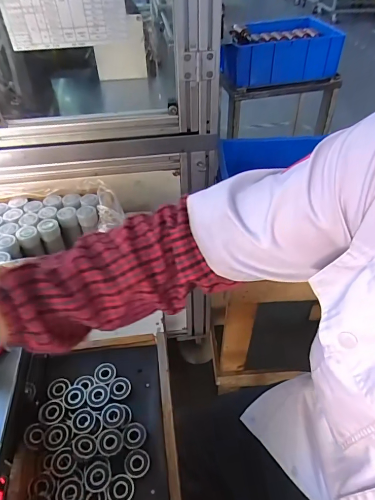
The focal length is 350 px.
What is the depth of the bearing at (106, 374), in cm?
52.3
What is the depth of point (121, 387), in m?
0.51
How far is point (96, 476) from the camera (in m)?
0.42
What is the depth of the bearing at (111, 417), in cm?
47.3
